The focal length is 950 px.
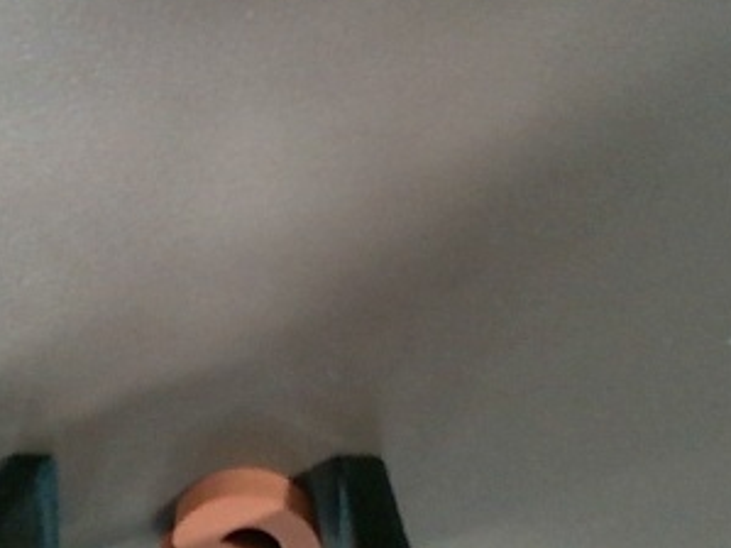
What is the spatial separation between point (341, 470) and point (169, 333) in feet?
0.12

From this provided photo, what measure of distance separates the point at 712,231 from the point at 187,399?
8.5 centimetres

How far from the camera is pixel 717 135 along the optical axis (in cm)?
14.4

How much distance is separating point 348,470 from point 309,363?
1.8 centimetres

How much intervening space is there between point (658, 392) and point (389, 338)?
45mm

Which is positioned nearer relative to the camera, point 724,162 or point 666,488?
point 724,162

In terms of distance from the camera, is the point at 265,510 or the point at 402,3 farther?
the point at 265,510

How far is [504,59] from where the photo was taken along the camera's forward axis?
136mm

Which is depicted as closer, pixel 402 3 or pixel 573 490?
pixel 402 3

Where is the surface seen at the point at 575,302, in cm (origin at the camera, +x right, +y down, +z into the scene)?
(3.2, 0.4, 15.2)

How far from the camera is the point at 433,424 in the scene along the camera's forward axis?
6.22 inches

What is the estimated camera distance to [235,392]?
0.15 m

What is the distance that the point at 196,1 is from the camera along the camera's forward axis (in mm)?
127

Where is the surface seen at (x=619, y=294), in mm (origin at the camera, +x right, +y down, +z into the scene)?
(39, 3, 153)

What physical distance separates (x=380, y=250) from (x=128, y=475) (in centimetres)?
5.6

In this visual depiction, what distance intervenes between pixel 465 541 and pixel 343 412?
0.03 meters

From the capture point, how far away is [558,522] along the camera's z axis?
168 millimetres

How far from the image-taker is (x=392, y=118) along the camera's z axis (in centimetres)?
13.7

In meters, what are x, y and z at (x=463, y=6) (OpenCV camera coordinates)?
(0.014, -0.038, 0.132)

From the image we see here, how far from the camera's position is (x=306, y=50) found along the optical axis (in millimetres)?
132

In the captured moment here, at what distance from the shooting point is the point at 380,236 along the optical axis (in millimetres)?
144
